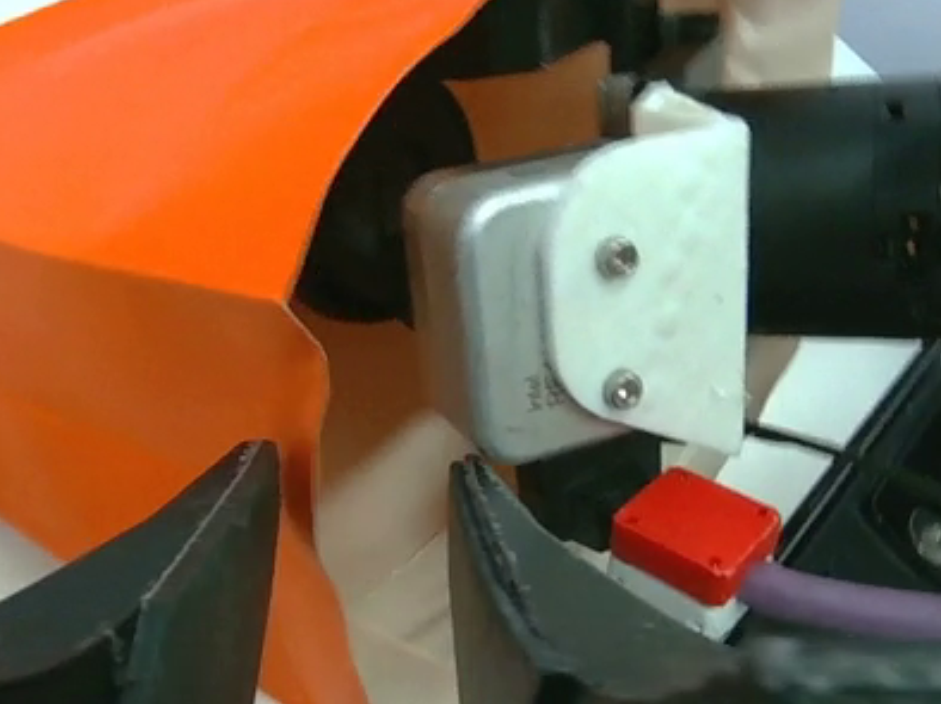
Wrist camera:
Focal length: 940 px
Could you tell me how far to the left or right the orange paper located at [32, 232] is from the fingers? Tell me briefly.

Best guess: 2.5 in left.

